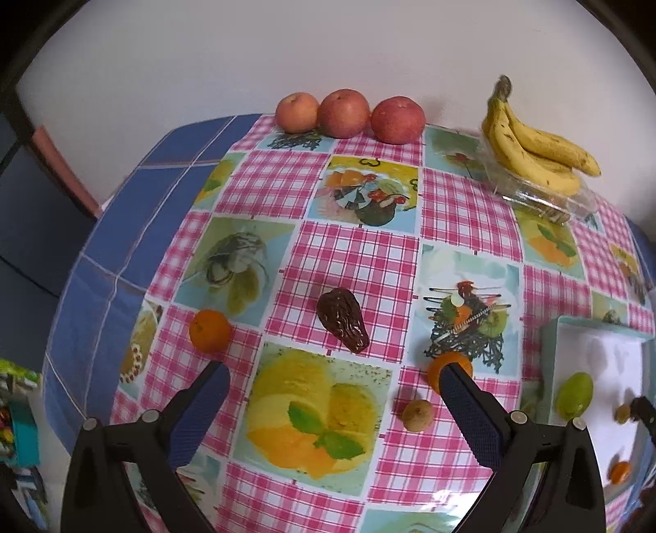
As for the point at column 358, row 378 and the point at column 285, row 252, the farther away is the point at column 285, row 252.
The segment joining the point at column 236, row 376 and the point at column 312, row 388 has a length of 7 cm.
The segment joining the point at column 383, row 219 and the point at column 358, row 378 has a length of 16 cm.
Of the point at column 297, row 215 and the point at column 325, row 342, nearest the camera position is the point at column 325, row 342.
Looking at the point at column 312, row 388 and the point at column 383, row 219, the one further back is the point at column 383, row 219.
